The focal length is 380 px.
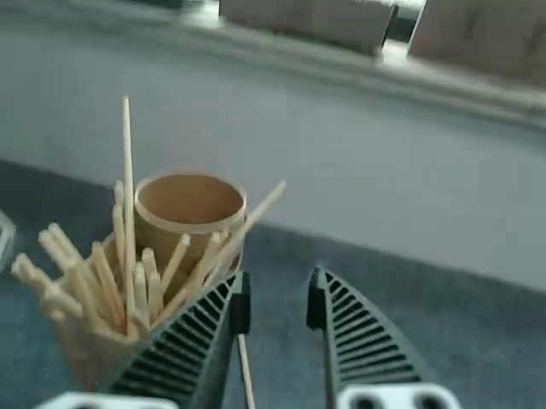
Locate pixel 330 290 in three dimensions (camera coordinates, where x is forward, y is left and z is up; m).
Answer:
(0.116, -0.014, -0.026)

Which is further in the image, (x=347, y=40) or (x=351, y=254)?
(x=351, y=254)

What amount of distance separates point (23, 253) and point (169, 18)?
33.5cm

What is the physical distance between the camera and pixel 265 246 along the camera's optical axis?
58.0 centimetres

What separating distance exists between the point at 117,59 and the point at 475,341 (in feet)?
1.892

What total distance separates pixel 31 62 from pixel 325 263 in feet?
1.615

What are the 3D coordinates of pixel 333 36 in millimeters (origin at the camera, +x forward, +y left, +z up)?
(439, -55, 192)

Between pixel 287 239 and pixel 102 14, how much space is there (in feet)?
1.276

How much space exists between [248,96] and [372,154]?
169mm

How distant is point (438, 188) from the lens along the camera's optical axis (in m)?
0.483

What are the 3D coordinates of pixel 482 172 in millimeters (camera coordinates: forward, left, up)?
(462, -236, 39)

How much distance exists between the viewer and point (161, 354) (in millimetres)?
88

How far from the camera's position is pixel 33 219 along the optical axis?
53.7 centimetres

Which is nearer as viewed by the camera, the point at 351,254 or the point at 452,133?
the point at 452,133

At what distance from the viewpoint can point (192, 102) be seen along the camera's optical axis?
49.4cm

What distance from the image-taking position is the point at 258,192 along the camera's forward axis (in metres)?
0.532

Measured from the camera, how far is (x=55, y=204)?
57.7 centimetres

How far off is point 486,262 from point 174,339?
0.517 m

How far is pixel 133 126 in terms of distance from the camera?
52.7 centimetres

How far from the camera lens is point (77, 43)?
0.493m
